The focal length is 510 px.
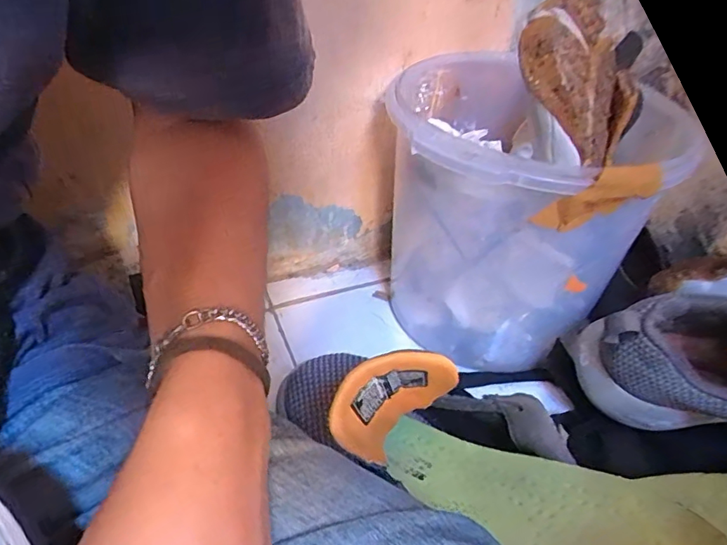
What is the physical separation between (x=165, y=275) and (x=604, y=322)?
12.36 inches

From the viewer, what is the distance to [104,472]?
0.736 feet

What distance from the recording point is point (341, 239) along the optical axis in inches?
23.41

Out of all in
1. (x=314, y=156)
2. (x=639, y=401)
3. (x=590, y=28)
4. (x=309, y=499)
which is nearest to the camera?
(x=309, y=499)

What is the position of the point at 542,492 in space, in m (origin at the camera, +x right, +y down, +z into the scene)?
(0.110, 0.135, 0.312)

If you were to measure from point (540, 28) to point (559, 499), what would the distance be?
28.6 centimetres

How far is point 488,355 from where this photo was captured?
19.07 inches

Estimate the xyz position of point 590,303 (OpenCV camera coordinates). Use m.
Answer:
(0.208, 0.028, 0.463)

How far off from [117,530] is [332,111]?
423 mm

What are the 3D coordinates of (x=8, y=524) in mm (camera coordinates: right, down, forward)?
(-114, 81, 163)

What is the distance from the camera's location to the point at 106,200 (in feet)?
1.493

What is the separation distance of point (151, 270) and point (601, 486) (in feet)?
0.907

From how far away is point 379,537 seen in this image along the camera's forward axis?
0.638 ft

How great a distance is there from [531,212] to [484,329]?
135 millimetres

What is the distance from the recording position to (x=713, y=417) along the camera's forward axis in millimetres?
369

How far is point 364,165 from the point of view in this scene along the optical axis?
21.16 inches

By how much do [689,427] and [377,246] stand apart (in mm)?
367

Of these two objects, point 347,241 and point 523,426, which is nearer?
point 523,426

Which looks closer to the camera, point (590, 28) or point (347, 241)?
point (590, 28)

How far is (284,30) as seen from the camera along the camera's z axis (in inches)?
10.03

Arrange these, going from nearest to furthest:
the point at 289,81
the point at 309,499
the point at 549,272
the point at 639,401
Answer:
the point at 309,499, the point at 289,81, the point at 639,401, the point at 549,272

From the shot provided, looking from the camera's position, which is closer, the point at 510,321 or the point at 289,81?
the point at 289,81

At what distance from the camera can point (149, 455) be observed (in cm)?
16.0
